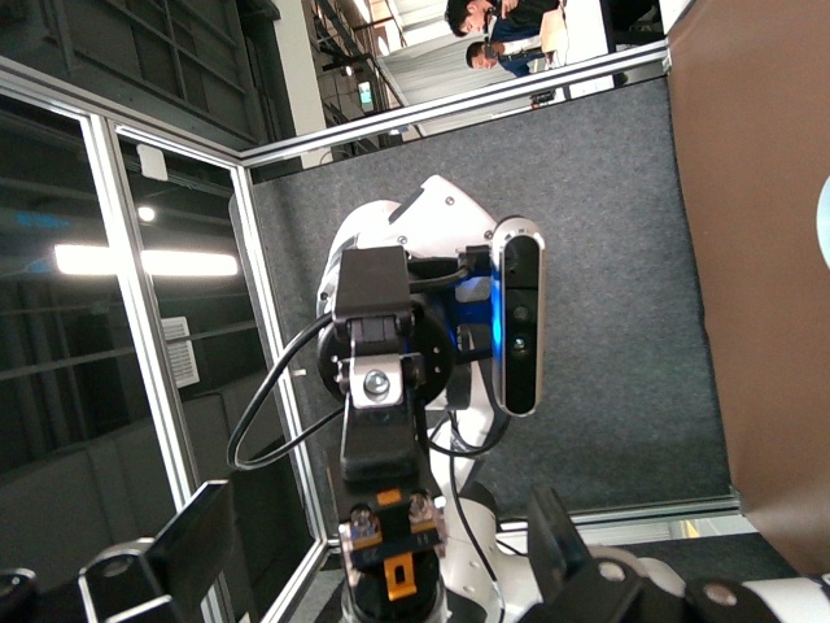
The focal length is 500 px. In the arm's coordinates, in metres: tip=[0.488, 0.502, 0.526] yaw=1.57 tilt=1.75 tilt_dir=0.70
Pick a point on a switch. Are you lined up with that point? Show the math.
Switch: at (394, 552)
Where the gripper would land if lowered vertically: (385, 496)
Gap right in the picture ≈ 0.009 m
Gap up in the picture ≈ 0.014 m (as if seen from straight overhead; perspective puts the point's pixel below the landing spot)
Picture right, in the arm's axes = (cos(yaw), sin(yaw)) = (cos(1.57), sin(1.57)) = (0.001, 1.000)
Picture up, in the arm's axes = (-sin(yaw), cos(yaw)) = (-1.000, 0.001)
Move = gap right × picture right + gap up × picture up = 0.009 × (0.001, 1.000) + 0.014 × (-1.000, 0.001) = (-0.014, 0.009) m
Target = tip + move = (0.488, 0.502) + (-0.014, 0.009) = (0.474, 0.511) m
Length of the move = √((-0.014)² + 0.009²) = 0.017 m
Lined up (within 0.02 m)? 0.017 < 0.02, so yes
